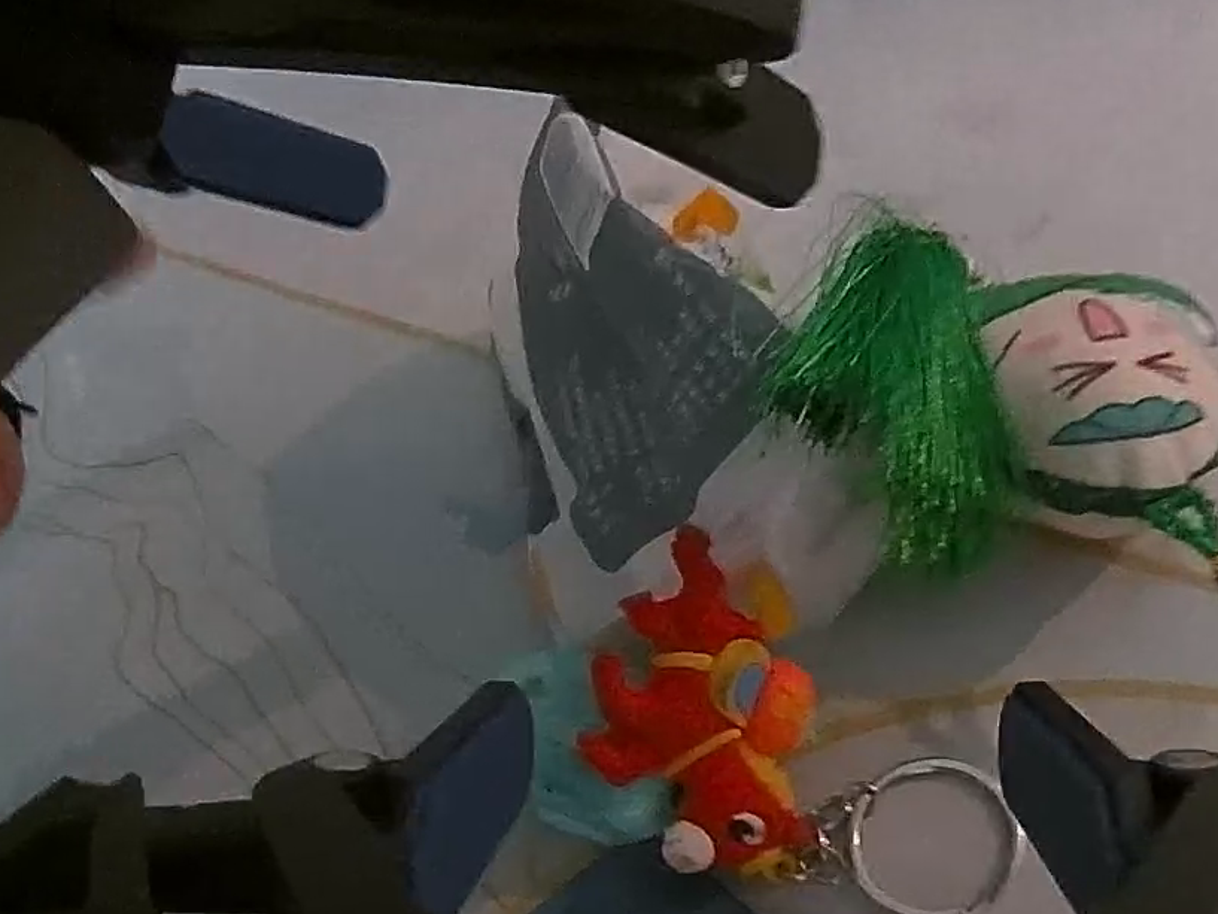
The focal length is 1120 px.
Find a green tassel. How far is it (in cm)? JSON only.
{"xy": [880, 369], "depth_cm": 16.7}
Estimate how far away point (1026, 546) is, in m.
0.212
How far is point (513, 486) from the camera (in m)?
0.239
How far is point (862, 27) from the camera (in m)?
0.344
